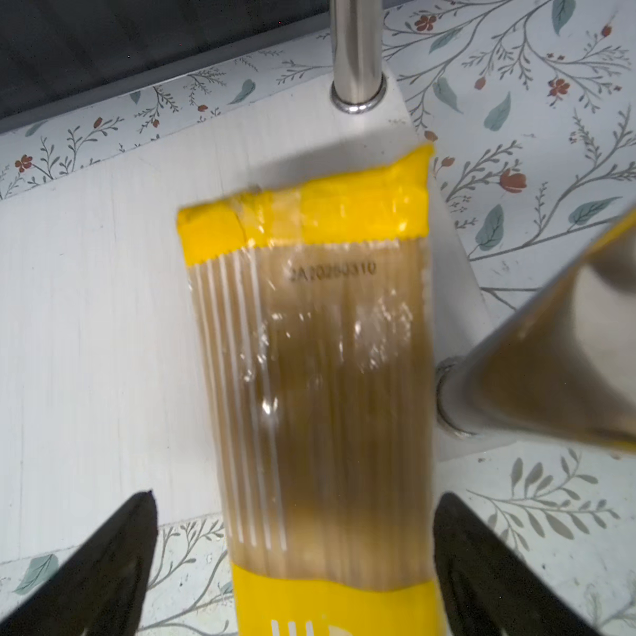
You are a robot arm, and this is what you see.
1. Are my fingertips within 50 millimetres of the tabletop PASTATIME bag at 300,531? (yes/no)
Yes
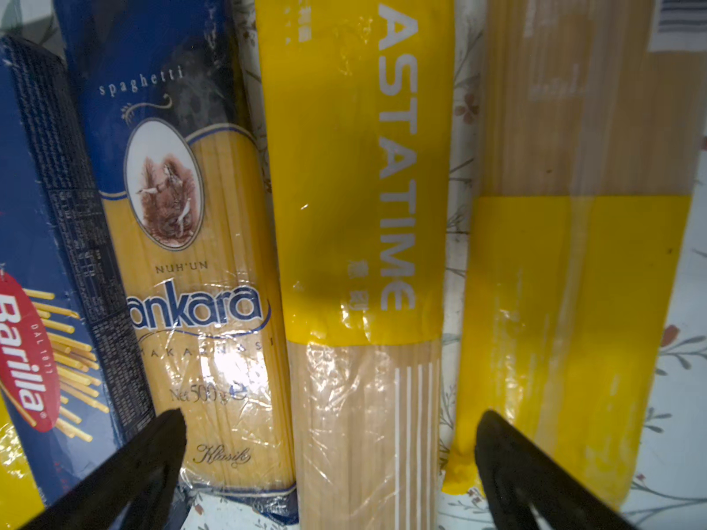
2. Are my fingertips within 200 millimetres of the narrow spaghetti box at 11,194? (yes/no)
Yes
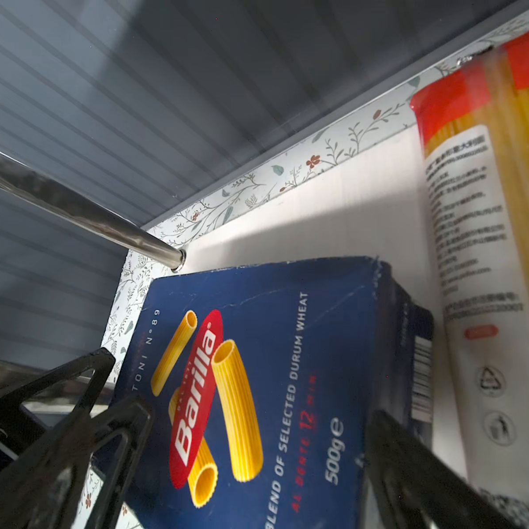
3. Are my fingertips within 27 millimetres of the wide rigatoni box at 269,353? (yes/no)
No
